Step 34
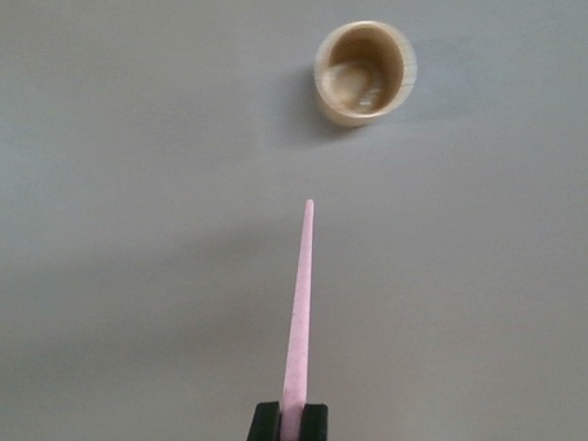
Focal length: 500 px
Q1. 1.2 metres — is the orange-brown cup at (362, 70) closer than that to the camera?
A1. Yes

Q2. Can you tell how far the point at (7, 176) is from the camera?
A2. ~0.584 metres

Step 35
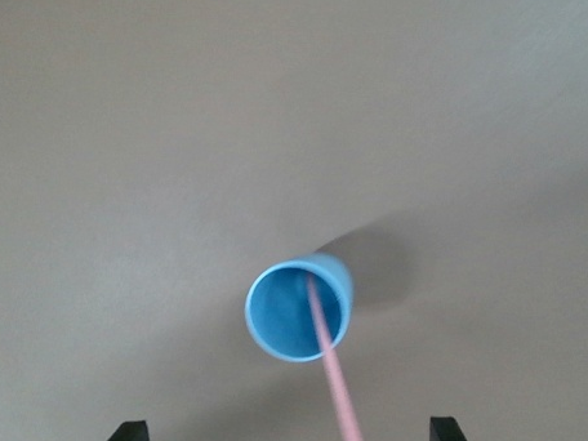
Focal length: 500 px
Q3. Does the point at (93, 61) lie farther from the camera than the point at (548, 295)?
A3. Yes

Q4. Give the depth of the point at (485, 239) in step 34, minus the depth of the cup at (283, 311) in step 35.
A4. 0.132 metres

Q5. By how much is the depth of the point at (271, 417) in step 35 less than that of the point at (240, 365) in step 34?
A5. 0.095 metres

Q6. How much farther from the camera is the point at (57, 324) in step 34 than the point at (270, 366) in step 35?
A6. 0.101 metres

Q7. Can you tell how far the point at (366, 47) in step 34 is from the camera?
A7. ~0.498 metres

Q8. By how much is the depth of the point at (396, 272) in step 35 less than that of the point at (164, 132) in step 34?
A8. 0.110 metres

